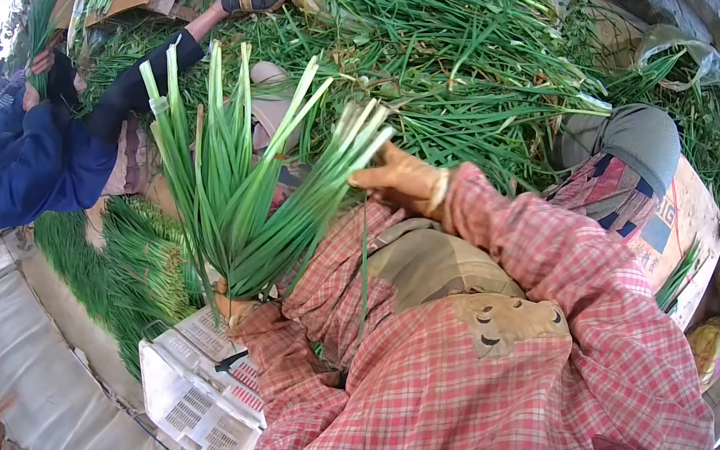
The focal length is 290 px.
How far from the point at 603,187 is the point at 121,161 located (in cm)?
110.3

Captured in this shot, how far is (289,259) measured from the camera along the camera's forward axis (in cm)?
33.5

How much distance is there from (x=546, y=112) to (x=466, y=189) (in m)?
0.257

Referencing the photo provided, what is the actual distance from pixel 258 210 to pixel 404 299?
186mm

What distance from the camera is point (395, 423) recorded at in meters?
0.157

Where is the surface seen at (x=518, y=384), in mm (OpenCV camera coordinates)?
(110, 109, 154)

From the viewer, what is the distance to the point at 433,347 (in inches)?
7.72

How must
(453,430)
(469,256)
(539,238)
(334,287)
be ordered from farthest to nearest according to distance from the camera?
(334,287)
(469,256)
(539,238)
(453,430)

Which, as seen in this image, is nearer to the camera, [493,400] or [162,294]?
[493,400]

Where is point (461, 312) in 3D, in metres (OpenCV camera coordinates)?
(0.082, 0.070, 0.214)

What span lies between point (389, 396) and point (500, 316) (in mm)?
101

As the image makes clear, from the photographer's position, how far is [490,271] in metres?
0.266

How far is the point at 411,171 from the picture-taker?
30.5 centimetres

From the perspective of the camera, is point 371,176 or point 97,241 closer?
point 371,176

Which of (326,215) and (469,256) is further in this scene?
(326,215)

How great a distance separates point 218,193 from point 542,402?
33.7 centimetres

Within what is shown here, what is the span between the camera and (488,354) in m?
0.171

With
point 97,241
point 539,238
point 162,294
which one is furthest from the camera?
point 97,241

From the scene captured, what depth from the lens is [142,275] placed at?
0.730 metres

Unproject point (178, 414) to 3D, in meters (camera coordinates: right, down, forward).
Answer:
(-0.763, 0.792, 0.831)

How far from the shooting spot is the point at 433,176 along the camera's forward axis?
0.303m

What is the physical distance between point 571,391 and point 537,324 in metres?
0.065

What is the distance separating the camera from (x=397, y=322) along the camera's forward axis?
26.9 cm
